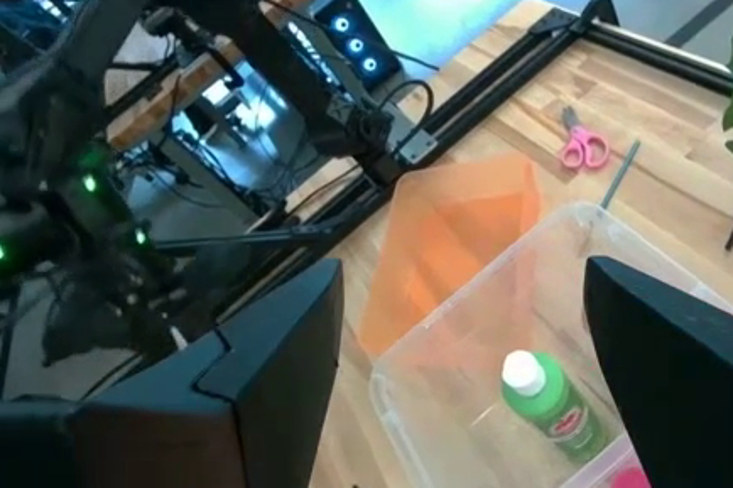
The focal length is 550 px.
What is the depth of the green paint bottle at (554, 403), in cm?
41.2
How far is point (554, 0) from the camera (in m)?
2.53
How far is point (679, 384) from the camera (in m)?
0.07
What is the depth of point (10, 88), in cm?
43.4
